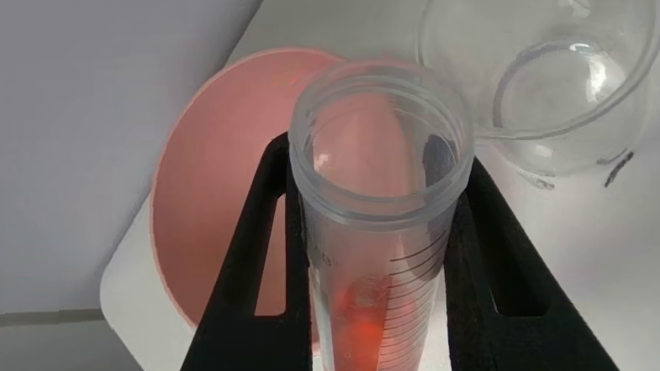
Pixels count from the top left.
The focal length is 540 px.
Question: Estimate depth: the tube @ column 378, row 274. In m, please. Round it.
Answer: ~0.11 m

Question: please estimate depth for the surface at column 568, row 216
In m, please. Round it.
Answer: ~0.27 m

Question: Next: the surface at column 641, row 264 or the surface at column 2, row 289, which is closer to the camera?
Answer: the surface at column 641, row 264

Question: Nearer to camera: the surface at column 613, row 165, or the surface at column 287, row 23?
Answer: the surface at column 613, row 165

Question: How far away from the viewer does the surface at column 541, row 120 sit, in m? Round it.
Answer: ~0.28 m

